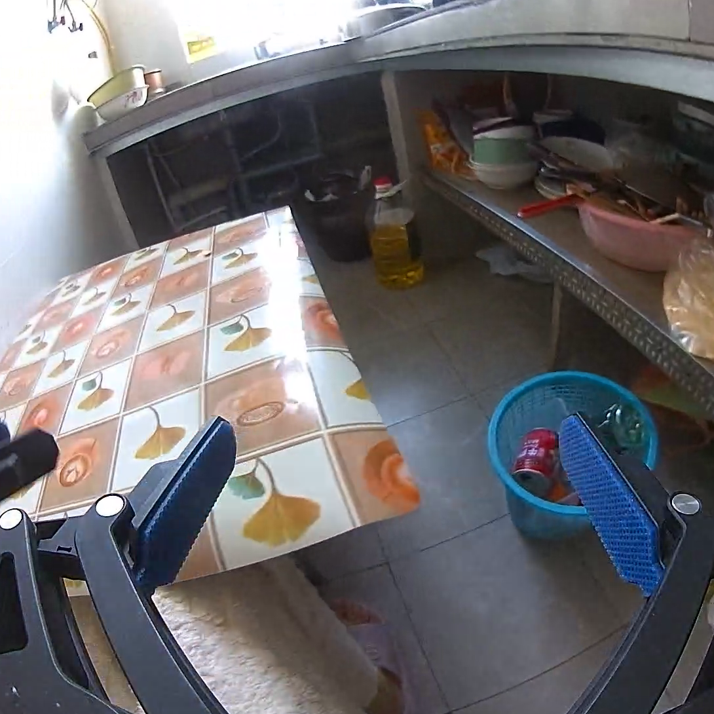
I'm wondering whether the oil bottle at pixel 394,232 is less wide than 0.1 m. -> No.
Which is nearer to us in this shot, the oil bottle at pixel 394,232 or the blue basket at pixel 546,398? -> The blue basket, I think.
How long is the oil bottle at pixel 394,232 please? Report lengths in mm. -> Maybe 350 mm.
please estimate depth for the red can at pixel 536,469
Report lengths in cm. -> Maybe 50.0 cm.
